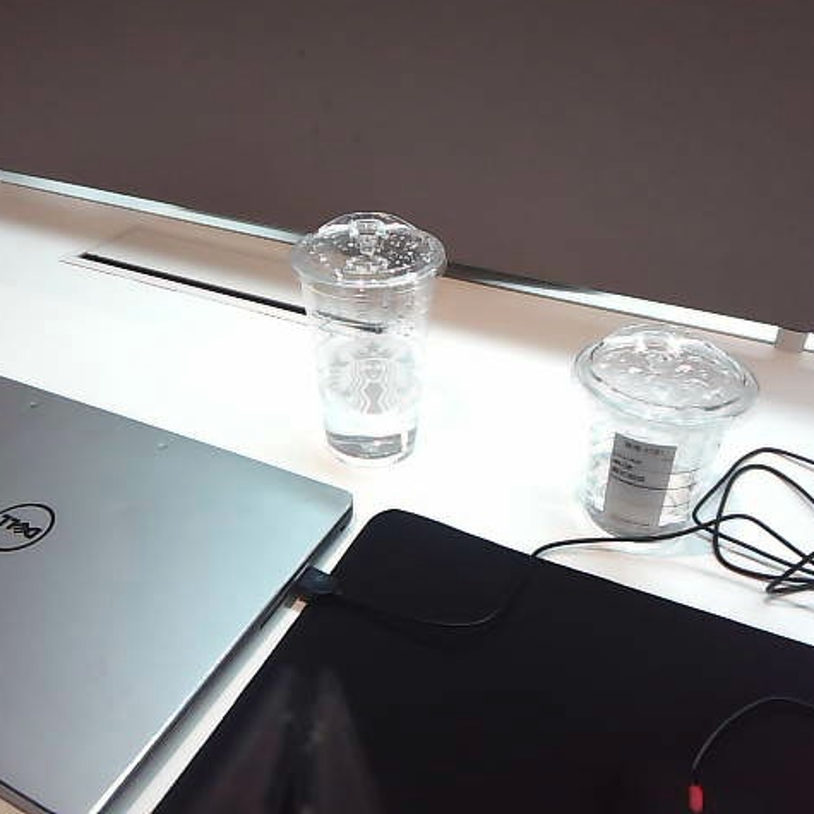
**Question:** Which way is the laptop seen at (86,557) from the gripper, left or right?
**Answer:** left

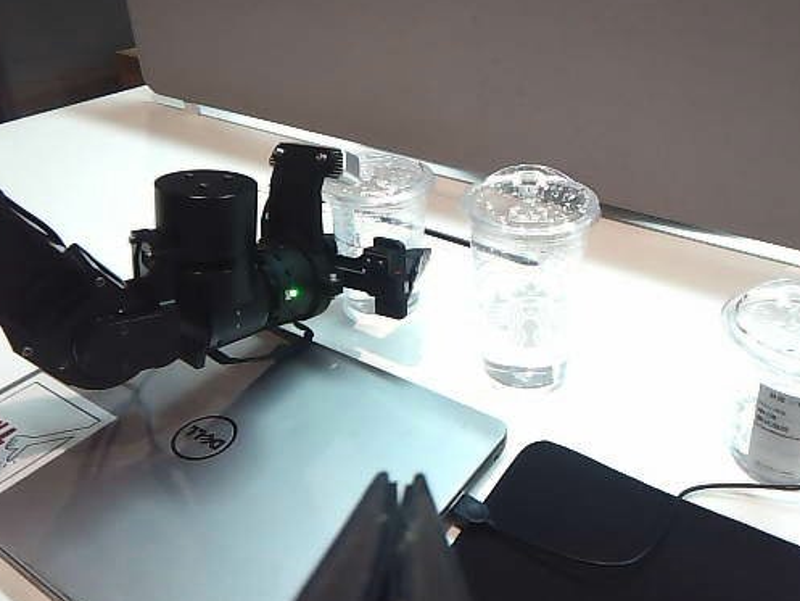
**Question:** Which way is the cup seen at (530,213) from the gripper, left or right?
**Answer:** right

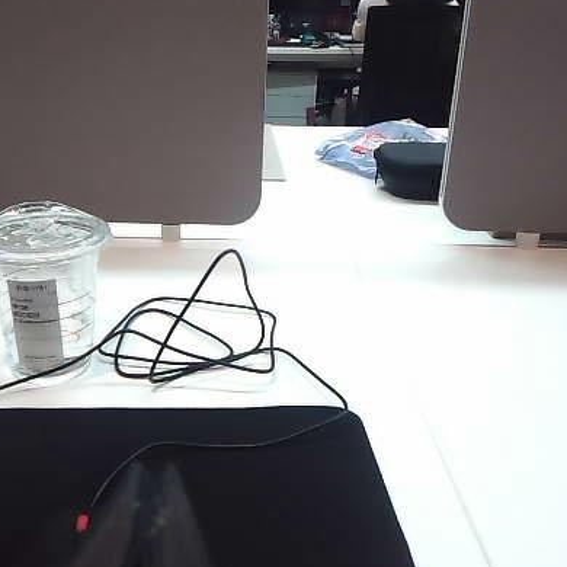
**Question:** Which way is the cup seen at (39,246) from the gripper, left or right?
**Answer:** left

